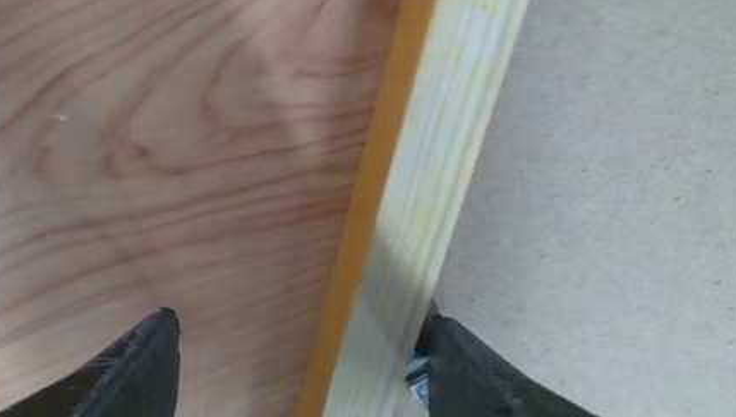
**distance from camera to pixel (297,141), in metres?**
That's 0.140 metres.

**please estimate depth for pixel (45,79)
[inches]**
I'd say 4.9 inches.

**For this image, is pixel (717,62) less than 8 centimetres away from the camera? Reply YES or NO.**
NO

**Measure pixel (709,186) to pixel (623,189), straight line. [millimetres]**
Estimated: 19 millimetres.

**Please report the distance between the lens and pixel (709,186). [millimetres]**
Pixel (709,186) sits about 157 millimetres away.

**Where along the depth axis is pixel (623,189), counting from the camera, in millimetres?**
Around 153 millimetres.

